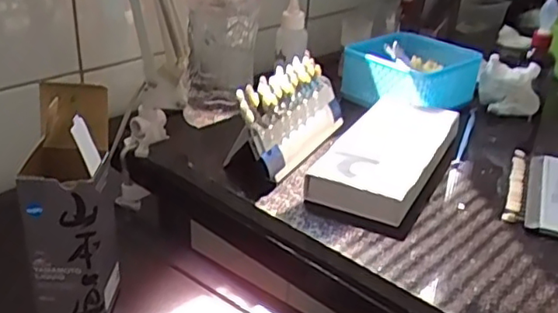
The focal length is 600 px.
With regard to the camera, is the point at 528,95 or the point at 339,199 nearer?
the point at 339,199

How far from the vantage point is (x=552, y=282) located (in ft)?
1.493

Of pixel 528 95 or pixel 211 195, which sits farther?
pixel 528 95

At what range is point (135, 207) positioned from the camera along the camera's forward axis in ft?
2.125

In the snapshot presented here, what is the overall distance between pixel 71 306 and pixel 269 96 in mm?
254

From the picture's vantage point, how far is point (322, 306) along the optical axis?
49.4cm

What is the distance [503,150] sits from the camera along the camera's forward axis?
734mm

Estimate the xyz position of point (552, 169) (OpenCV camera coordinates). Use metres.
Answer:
(0.271, 0.013, 0.604)

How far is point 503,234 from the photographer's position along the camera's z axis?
50.6 centimetres

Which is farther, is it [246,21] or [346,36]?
[346,36]

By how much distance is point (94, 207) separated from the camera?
1.430 ft

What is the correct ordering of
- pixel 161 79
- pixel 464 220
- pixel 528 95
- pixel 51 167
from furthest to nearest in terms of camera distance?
1. pixel 528 95
2. pixel 161 79
3. pixel 464 220
4. pixel 51 167

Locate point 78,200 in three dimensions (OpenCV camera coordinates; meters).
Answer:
(-0.144, 0.032, 0.429)

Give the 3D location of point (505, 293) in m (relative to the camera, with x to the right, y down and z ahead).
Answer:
(0.164, 0.100, 0.439)

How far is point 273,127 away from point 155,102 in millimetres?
135

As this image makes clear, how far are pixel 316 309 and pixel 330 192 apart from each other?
101mm

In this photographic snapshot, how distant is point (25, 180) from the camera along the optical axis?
1.379 ft

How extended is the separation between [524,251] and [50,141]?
389mm

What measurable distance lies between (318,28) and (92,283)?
1.906ft

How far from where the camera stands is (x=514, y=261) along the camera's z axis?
0.473m

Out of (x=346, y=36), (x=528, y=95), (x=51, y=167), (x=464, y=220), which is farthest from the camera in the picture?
(x=346, y=36)

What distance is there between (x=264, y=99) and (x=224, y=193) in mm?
96

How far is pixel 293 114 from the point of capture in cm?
60.6
